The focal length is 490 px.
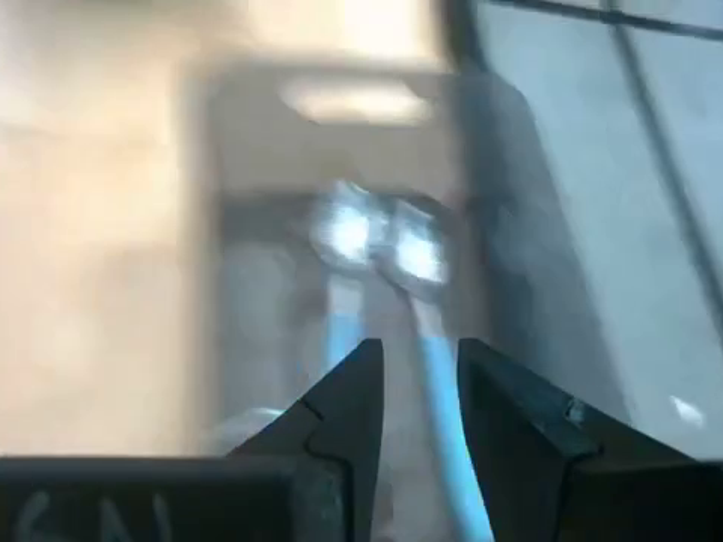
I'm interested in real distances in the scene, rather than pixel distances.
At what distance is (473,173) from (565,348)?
0.372 ft

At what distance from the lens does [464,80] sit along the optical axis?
0.324m

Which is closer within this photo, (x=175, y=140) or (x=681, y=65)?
(x=175, y=140)

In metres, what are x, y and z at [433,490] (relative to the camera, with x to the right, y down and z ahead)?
(0.031, 0.095, 0.210)

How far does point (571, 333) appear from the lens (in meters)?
0.258

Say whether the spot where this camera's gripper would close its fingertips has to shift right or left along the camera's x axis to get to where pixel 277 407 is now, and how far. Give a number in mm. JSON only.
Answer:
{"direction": "left", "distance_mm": 50}

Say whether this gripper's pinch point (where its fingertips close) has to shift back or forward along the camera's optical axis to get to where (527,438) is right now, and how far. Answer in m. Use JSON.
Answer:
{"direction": "back", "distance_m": 0.040}

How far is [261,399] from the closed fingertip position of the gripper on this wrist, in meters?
0.126

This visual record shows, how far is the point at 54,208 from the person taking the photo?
23.4cm

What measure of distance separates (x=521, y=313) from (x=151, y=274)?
186 millimetres

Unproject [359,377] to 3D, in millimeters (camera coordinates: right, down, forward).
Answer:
(0, 18, 84)

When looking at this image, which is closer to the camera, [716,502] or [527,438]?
[716,502]

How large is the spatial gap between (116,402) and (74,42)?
0.674 ft

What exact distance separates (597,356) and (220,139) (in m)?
0.234

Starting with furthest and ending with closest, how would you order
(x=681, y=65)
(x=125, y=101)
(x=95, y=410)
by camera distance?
(x=681, y=65) → (x=125, y=101) → (x=95, y=410)

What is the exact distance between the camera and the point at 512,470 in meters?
0.075

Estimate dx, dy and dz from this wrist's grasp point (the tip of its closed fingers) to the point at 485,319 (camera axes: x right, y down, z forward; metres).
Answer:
(0.051, 0.006, 0.142)

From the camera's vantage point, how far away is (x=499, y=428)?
80 mm

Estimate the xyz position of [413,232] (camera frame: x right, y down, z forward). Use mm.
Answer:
(28, -21, 266)

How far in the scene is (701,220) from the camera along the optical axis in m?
1.482

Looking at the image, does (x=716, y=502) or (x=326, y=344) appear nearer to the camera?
(x=716, y=502)

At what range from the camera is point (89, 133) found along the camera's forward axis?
0.255 m

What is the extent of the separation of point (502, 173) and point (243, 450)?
268 millimetres

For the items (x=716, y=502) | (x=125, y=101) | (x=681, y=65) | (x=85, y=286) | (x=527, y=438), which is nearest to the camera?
(x=716, y=502)

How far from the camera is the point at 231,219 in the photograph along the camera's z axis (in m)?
0.250

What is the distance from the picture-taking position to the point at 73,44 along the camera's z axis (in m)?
0.275

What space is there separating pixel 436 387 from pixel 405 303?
4.4 cm
